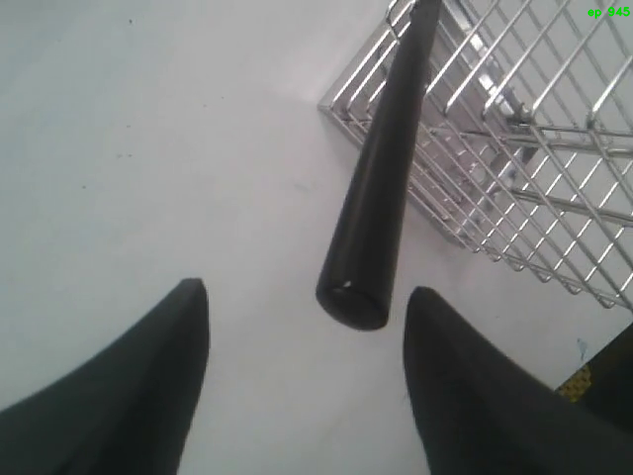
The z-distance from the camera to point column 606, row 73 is 40.2 centimeters.
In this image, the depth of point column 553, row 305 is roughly 42.5 centimeters.
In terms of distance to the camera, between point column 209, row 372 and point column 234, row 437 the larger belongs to point column 234, row 437.
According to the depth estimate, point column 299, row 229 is 29.7 centimeters from the camera.
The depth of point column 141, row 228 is 25.4 centimeters.
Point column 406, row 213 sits 33.4 centimeters from the camera.
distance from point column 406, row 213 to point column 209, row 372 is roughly 24.2 centimeters
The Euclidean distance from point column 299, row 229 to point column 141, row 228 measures 9.1 centimeters.
